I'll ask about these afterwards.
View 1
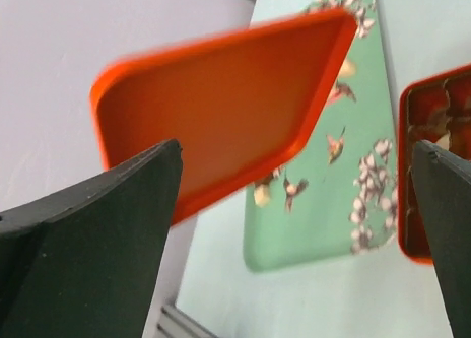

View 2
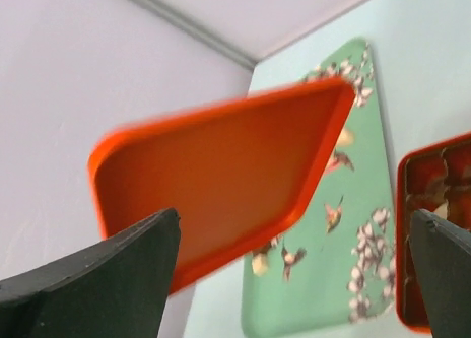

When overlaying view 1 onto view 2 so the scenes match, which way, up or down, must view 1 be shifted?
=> down
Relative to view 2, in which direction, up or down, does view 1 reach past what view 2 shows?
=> down
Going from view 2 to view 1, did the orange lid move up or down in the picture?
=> up
